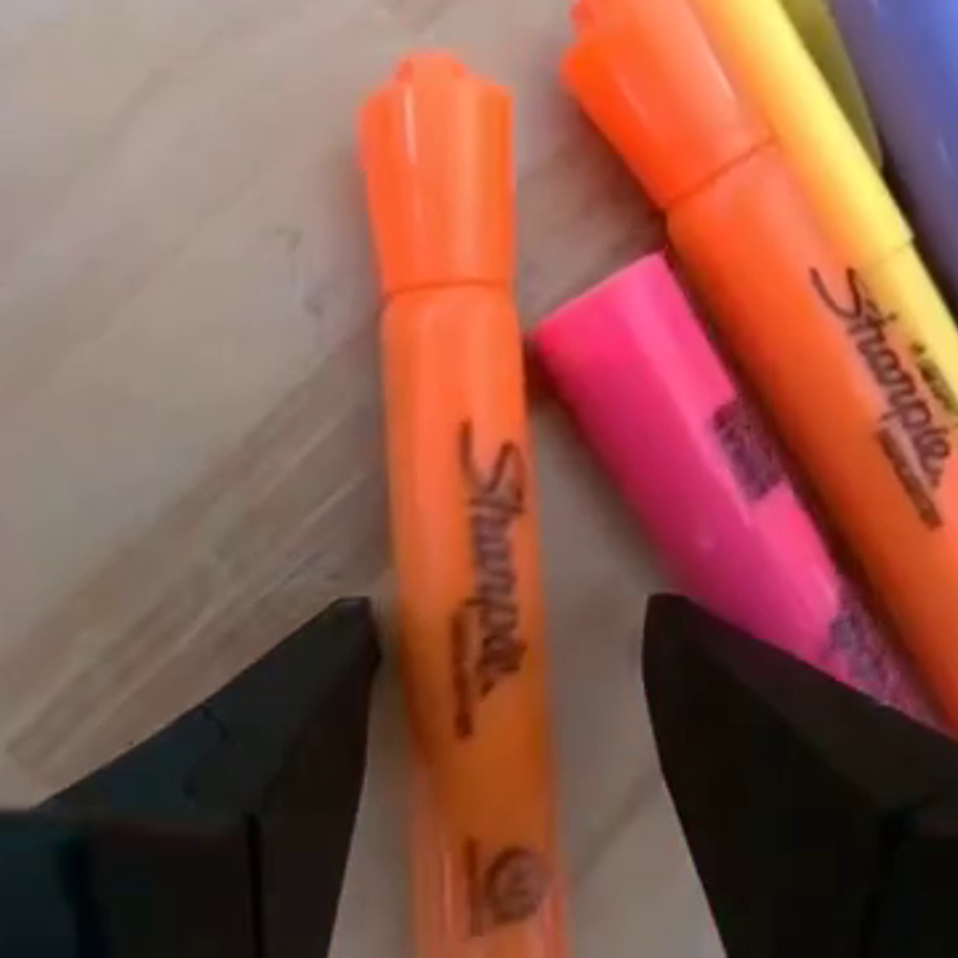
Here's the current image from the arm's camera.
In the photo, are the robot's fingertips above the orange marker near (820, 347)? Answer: No.
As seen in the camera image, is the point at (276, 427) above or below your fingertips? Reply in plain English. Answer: In the camera image, the point at (276, 427) is above the fingertips.
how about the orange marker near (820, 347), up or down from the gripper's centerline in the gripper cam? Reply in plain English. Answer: Go up.
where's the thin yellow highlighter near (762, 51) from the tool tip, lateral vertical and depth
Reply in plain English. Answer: 3.1 centimetres right, 6.8 centimetres up and 1.8 centimetres forward to reach the thin yellow highlighter near (762, 51).
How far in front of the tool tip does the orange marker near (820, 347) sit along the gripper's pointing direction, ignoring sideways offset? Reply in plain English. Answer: Roughly 0.5 centimetres.
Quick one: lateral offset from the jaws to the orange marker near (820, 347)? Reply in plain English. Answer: Looks like 3.8 centimetres right.
